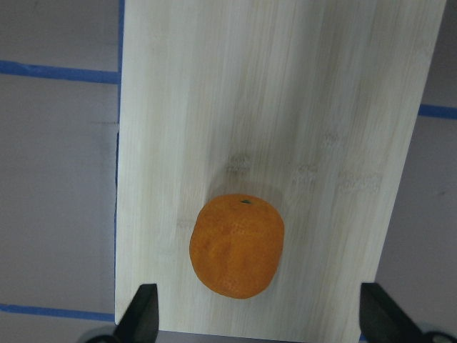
Find the true width of the orange.
Answer:
About 0.07 meters
Range to the orange?
Answer:
About 0.23 meters
